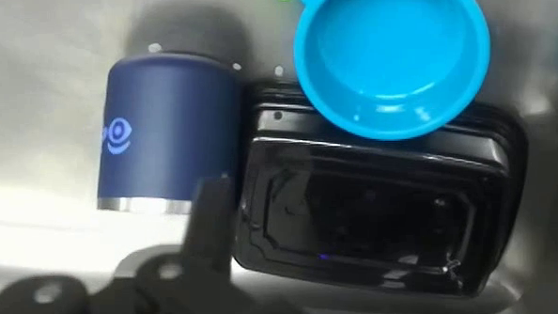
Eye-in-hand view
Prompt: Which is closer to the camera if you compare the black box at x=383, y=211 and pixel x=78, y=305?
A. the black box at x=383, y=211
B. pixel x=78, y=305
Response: B. pixel x=78, y=305

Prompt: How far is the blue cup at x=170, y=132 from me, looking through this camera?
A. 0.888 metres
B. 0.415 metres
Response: B. 0.415 metres

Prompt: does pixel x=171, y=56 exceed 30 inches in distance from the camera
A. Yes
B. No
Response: B. No

